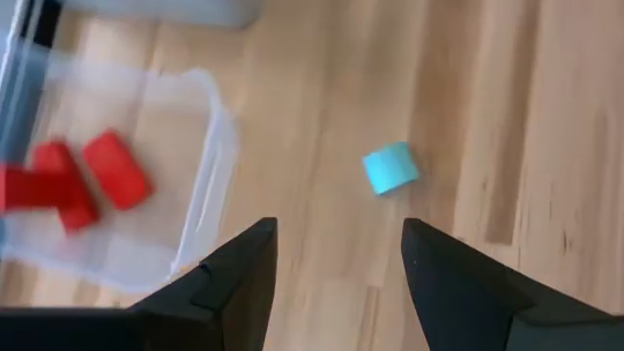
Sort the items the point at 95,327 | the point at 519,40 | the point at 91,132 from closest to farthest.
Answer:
the point at 95,327, the point at 519,40, the point at 91,132

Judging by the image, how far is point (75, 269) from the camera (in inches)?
12.12

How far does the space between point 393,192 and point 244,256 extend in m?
0.227

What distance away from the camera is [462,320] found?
0.076 meters

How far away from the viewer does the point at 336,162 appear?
298 mm

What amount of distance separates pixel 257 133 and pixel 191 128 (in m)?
0.056

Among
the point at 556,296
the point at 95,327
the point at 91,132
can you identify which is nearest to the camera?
the point at 95,327

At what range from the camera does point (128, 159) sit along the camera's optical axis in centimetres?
29.7

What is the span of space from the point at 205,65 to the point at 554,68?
282 mm

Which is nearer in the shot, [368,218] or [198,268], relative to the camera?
[198,268]

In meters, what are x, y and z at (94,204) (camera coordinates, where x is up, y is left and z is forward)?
(-0.024, 0.179, 0.306)

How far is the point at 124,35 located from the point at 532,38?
34.2 cm

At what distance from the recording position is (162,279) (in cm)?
30.0

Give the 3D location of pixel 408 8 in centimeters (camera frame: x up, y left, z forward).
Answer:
(13.7, -7.9, 30.5)

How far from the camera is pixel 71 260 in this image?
0.309m

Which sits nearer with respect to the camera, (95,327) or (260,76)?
(95,327)

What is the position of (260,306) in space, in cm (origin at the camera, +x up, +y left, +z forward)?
(-2.9, 1.1, 8.2)

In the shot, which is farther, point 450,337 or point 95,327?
point 450,337

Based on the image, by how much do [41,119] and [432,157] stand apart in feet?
1.098

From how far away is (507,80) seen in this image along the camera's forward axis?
292mm

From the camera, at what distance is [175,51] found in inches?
12.63

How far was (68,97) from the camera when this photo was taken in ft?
1.064

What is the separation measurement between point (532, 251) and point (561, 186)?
0.176 feet
